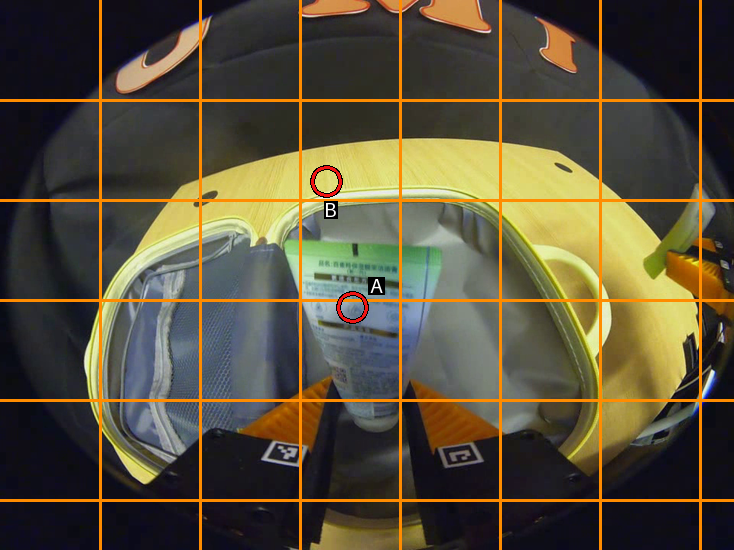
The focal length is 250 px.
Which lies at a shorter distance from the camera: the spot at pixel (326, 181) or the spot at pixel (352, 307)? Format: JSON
{"estimate": "spot at pixel (352, 307)"}
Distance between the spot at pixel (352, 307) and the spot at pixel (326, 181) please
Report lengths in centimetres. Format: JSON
{"estimate_cm": 36.3}
